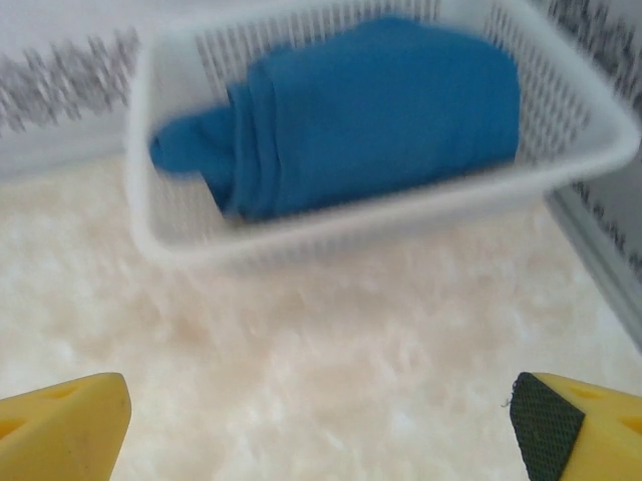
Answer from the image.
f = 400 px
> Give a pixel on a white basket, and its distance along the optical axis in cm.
(386, 215), 25.5 cm
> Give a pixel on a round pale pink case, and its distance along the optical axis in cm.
No round pale pink case in view, so I can't say.
